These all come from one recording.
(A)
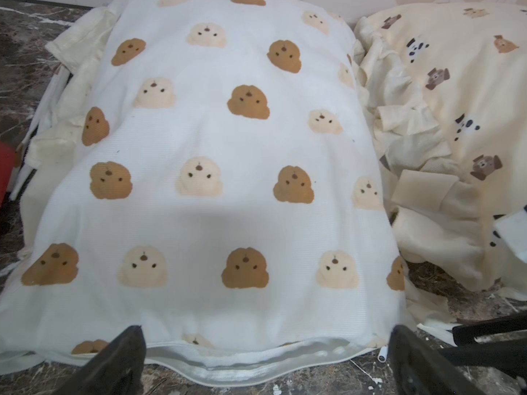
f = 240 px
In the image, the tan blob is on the left.
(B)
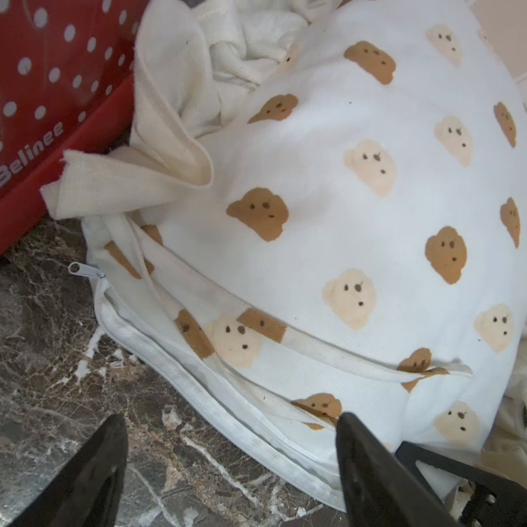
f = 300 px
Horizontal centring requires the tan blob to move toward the left.
